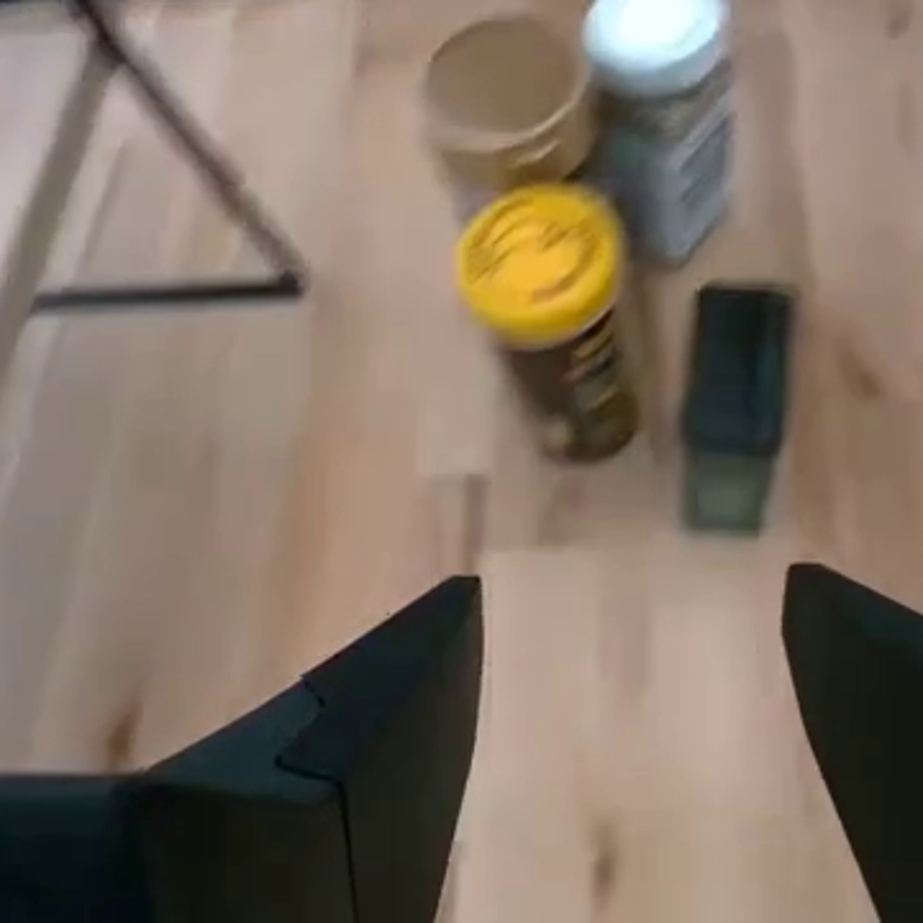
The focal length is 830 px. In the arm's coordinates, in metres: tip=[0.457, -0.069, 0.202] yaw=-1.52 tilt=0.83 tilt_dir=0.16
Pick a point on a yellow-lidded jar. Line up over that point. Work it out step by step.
Yellow-lidded jar: pixel (539, 247)
Going straight down, the gripper lands at: (661, 785)
Error right in the picture ≈ -0.025 m
Error up in the picture ≈ 0.134 m
Picture right, in the arm's axes = (cos(yaw), sin(yaw)) = (cos(-1.52), sin(-1.52)) = (0.051, -0.999)
Picture up, in the arm's axes = (-sin(yaw), cos(yaw)) = (0.999, 0.051)
Move = error right × picture right + error up × picture up = -0.025 × (0.051, -0.999) + 0.134 × (0.999, 0.051) = (0.133, 0.032) m
Goal = tip + move = (0.457, -0.069) + (0.133, 0.032) = (0.590, -0.037) m
Distance to move = √(0.133² + 0.032²) = 0.137 m
Lined up to begin with (within 0.02 m)? 0.137 ≥ 0.02, so no
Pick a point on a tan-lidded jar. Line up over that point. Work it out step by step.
Tan-lidded jar: pixel (511, 119)
Going straight down, the gripper lands at: (661, 785)
Error right in the picture ≈ -0.035 m
Error up in the picture ≈ 0.187 m
Picture right, in the arm's axes = (cos(yaw), sin(yaw)) = (cos(-1.52), sin(-1.52)) = (0.051, -0.999)
Picture up, in the arm's axes = (-sin(yaw), cos(yaw)) = (0.999, 0.051)
Move = error right × picture right + error up × picture up = -0.035 × (0.051, -0.999) + 0.187 × (0.999, 0.051) = (0.185, 0.045) m
Goal = tip + move = (0.457, -0.069) + (0.185, 0.045) = (0.642, -0.024) m
Distance to move = √(0.185² + 0.045²) = 0.190 m
Lined up to begin with (within 0.02 m)? 0.190 ≥ 0.02, so no
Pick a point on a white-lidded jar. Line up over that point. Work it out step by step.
White-lidded jar: pixel (688, 55)
Going straight down, the gripper lands at: (661, 785)
Error right in the picture ≈ 0.023 m
Error up in the picture ≈ 0.207 m
Picture right, in the arm's axes = (cos(yaw), sin(yaw)) = (cos(-1.52), sin(-1.52)) = (0.051, -0.999)
Picture up, in the arm's axes = (-sin(yaw), cos(yaw)) = (0.999, 0.051)
Move = error right × picture right + error up × picture up = 0.023 × (0.051, -0.999) + 0.207 × (0.999, 0.051) = (0.208, -0.012) m
Goal = tip + move = (0.457, -0.069) + (0.208, -0.012) = (0.665, -0.081) m
Distance to move = √(0.208² + (-0.012)²) = 0.208 m
Lined up to begin with (within 0.02 m)? 0.208 ≥ 0.02, so no
